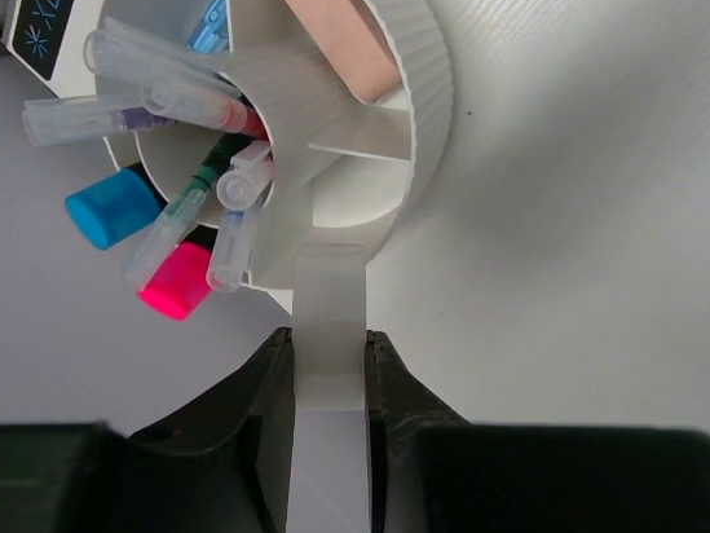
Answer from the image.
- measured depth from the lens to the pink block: 20.3 cm.
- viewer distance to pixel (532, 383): 32.6 cm.
